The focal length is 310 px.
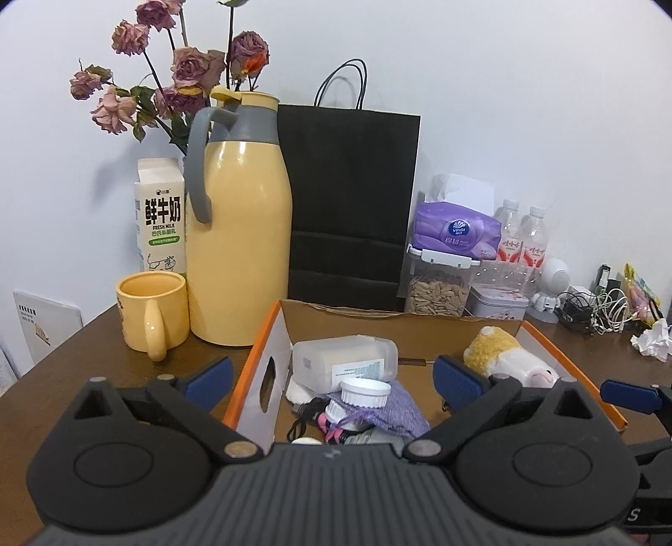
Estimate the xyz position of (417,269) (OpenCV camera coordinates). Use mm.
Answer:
(129, -17, 476)

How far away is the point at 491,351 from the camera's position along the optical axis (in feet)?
0.939

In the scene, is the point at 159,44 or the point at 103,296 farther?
the point at 103,296

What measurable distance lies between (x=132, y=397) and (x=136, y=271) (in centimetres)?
67.4

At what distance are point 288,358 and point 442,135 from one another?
471 millimetres

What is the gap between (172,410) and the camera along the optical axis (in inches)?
2.83

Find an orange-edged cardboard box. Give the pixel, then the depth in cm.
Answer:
[269,336], 29.1 cm

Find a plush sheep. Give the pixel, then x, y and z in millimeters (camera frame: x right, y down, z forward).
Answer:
(508, 357), at (173, 76, 270)

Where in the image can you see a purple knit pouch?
(399, 407)

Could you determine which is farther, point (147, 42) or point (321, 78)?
point (321, 78)

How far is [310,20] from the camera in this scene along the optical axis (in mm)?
448

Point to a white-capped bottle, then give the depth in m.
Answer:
(363,392), 0.231 m

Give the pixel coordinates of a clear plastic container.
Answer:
[345, 360]

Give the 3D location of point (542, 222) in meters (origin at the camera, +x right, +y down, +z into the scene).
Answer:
(0.422, -0.118, 0.526)

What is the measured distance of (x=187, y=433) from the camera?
2.53 inches

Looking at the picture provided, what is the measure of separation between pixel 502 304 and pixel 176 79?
0.604m

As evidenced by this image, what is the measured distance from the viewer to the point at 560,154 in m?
0.504

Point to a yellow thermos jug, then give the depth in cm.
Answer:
[239, 234], 33.8 cm

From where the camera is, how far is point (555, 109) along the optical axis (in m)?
0.471

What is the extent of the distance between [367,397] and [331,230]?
0.303 m

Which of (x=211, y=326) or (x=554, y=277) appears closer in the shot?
(x=211, y=326)

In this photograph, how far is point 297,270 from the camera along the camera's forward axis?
0.499 metres

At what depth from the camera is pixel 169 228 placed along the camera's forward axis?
429 mm
